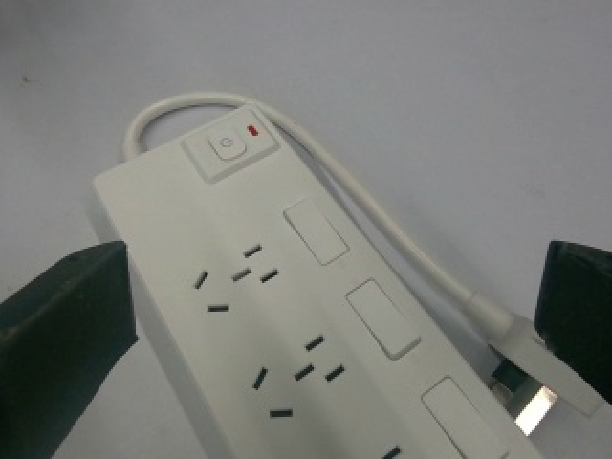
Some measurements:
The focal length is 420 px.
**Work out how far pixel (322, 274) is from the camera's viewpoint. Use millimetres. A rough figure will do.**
I'd say 161 millimeters.

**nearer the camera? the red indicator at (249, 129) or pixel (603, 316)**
Pretty sure it's pixel (603, 316).

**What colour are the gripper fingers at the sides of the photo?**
Very dark, nearly black

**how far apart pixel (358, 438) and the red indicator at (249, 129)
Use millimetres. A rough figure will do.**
roughly 134 millimeters

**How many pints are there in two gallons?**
16 pints

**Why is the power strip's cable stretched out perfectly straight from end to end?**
It isn't straight; the cable bends round in a loop near one end of the power strip.

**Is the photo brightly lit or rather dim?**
The photo is rather dim, with soft, greyish lighting.

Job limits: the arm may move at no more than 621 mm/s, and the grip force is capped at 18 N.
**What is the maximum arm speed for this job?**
The maximum arm speed is 621 mm/s.

